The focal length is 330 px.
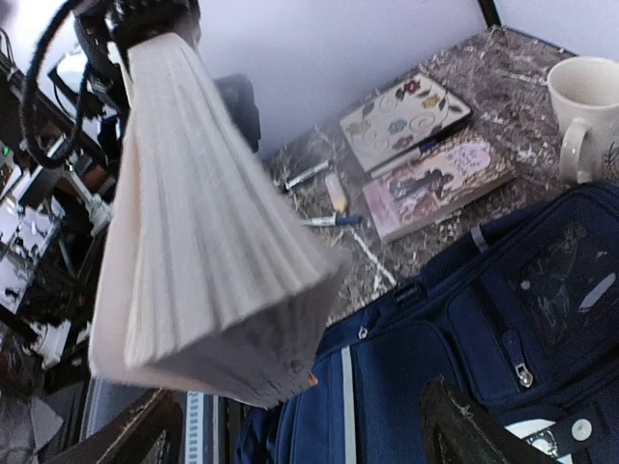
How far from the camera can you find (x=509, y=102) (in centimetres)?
43.1

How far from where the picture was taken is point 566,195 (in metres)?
0.219

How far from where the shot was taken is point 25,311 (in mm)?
2404

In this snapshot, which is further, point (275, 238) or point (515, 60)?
point (515, 60)

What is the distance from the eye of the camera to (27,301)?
2.456 m

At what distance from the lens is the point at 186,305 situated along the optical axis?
6.1 cm

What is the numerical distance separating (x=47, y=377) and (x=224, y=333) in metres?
1.285

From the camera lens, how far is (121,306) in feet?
0.209

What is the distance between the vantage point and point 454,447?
7.4 centimetres

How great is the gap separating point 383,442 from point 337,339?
0.131 meters

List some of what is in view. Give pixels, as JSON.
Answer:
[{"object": "cream mug", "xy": [585, 106]}]

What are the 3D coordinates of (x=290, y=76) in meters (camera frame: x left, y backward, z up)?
(0.023, -0.701, 0.356)

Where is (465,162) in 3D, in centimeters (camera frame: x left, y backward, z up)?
(-22.5, -40.7, 9.5)

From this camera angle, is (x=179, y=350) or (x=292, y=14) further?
(x=292, y=14)

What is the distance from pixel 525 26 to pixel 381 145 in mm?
469

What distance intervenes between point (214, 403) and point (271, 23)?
0.720 metres

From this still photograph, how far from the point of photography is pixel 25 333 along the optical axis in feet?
2.561

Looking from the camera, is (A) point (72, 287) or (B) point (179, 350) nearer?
(B) point (179, 350)
